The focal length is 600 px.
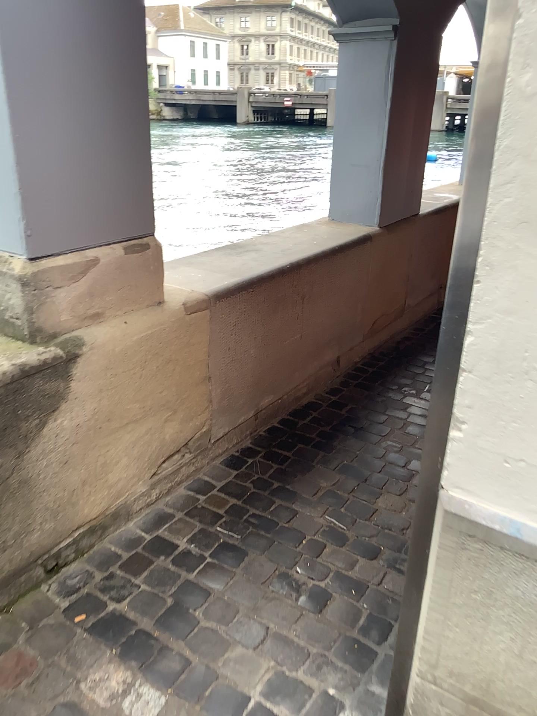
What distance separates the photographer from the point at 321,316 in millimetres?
2801

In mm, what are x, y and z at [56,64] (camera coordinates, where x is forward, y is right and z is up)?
(1476, -524, 708)

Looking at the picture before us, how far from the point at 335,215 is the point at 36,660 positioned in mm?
2521

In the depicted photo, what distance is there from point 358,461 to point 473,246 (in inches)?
63.4

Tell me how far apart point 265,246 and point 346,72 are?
3.34 feet

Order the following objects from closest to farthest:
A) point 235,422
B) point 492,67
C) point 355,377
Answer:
point 492,67 → point 235,422 → point 355,377

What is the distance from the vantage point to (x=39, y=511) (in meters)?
1.65

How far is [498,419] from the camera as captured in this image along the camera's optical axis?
88cm

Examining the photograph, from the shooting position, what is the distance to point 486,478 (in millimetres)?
920

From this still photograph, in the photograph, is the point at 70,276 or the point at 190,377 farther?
the point at 190,377

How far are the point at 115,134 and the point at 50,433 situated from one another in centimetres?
85

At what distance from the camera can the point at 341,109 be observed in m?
3.01

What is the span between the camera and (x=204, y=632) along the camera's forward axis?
5.16 feet

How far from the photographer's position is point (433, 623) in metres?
1.04

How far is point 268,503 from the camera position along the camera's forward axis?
209 cm

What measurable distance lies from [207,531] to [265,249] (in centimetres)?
128

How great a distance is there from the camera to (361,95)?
2.98 metres

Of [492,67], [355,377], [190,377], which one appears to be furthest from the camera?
[355,377]

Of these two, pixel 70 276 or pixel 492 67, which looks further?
pixel 70 276

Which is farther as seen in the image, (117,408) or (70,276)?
(117,408)

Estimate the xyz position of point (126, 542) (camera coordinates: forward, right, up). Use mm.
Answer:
(1880, -447, -607)

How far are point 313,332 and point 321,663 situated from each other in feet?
5.07

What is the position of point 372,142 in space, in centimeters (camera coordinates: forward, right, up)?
(306, 54, 107)
